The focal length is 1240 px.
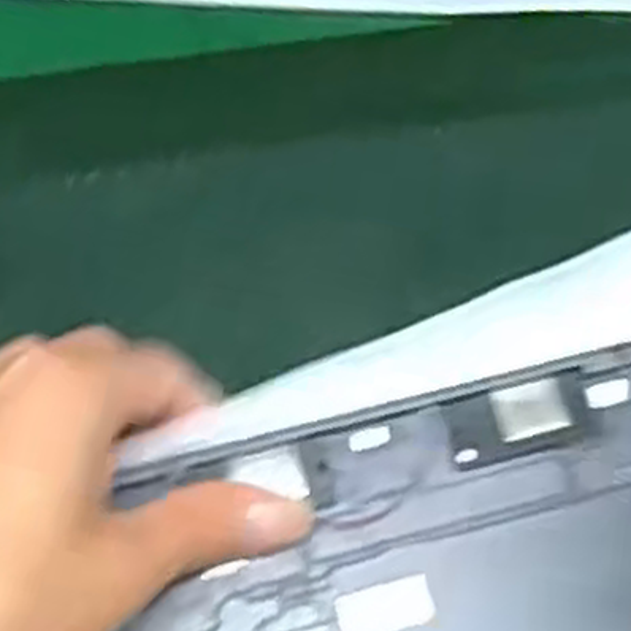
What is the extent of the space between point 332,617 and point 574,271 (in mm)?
114

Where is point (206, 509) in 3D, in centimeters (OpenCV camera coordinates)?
(-2.6, 4.6, 29.9)

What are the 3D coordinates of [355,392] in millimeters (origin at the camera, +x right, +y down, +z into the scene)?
(11, 20, 329)

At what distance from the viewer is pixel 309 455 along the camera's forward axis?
1.065 feet

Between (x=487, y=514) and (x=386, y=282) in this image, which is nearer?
(x=487, y=514)

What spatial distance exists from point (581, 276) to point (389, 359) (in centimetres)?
6.0

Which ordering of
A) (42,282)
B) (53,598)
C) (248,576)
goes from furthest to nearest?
(42,282) > (248,576) > (53,598)

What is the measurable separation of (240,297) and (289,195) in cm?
3.5

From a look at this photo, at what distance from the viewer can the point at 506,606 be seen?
1.044 feet

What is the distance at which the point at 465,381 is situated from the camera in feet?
1.096

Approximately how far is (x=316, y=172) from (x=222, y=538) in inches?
5.13

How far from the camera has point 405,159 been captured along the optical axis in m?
0.390

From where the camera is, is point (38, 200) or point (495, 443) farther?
point (38, 200)

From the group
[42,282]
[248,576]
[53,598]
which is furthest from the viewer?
[42,282]

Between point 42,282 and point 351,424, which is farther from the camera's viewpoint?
point 42,282

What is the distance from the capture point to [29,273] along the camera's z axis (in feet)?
1.201

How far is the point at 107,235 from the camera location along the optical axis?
372mm

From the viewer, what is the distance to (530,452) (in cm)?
33.0

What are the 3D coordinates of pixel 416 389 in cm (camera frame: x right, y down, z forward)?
(2.7, 1.9, 33.2)

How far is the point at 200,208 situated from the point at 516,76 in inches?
4.30

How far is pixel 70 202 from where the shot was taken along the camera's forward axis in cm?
37.1

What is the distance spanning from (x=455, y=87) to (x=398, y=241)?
5.3 cm

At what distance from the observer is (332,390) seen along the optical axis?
32.7 cm
